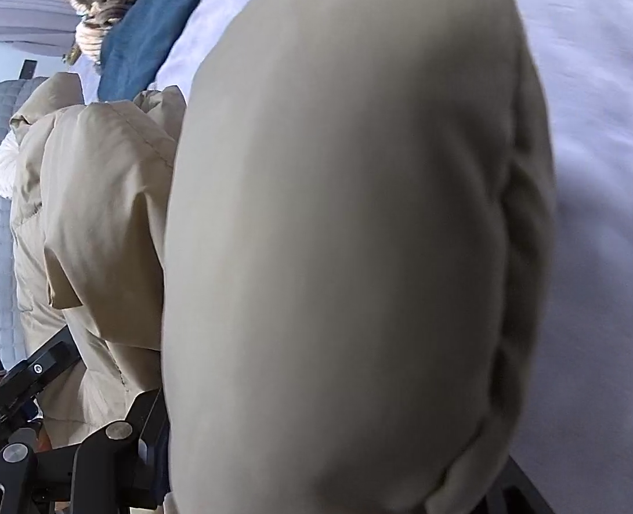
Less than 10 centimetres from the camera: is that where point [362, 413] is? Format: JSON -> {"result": true}
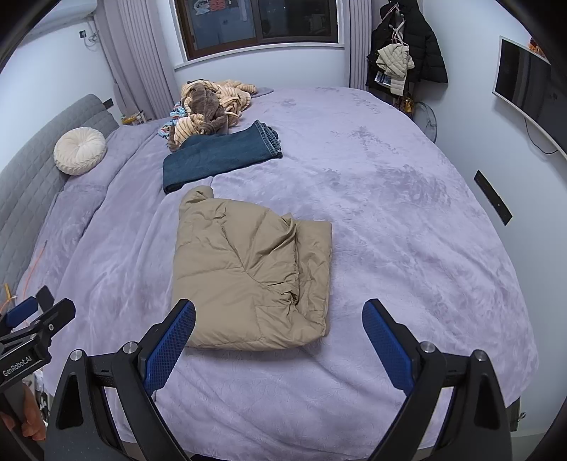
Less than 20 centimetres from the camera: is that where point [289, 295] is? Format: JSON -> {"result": false}
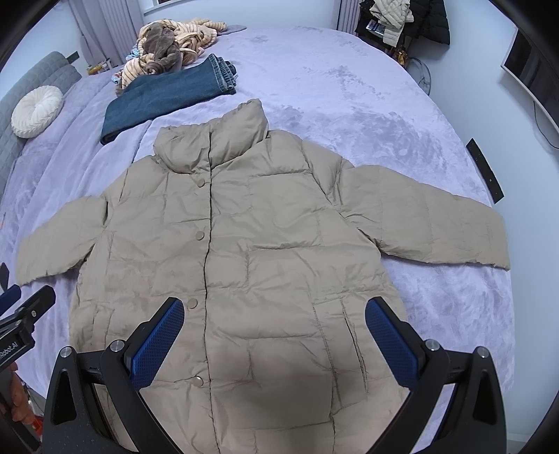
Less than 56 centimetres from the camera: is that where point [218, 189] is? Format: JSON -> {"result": true}
